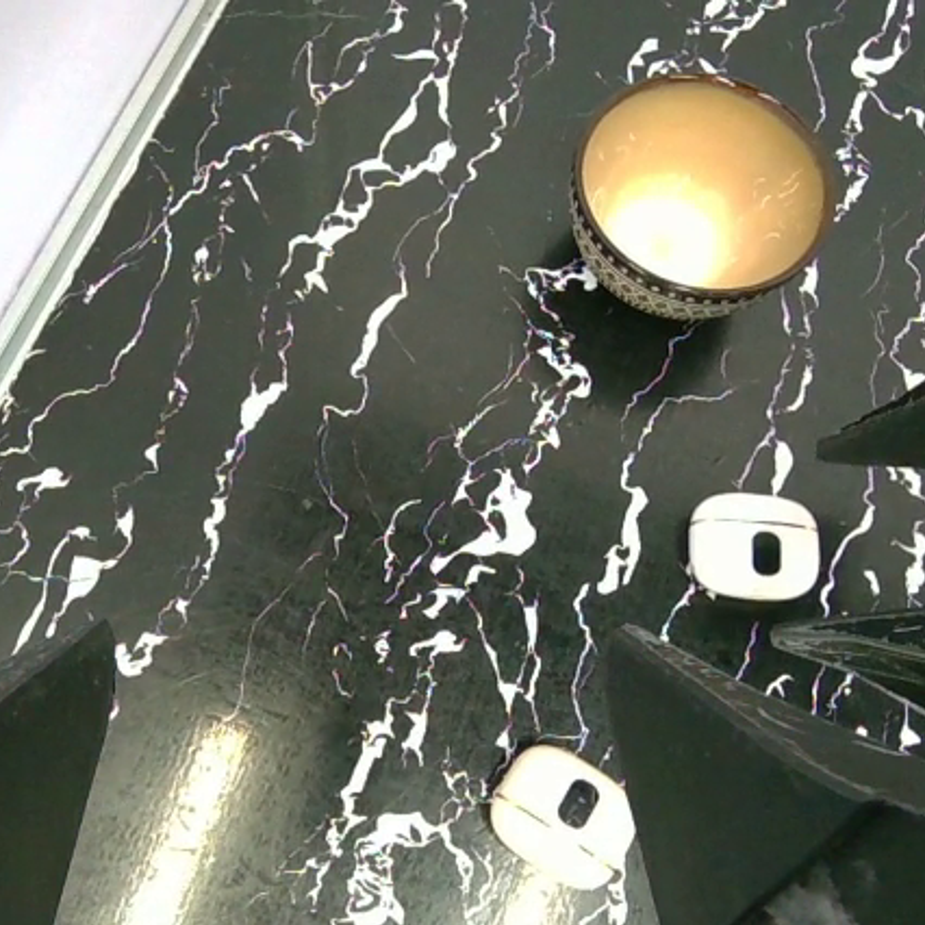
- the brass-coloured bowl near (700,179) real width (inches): 4.5
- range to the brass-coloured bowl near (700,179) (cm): 39.3
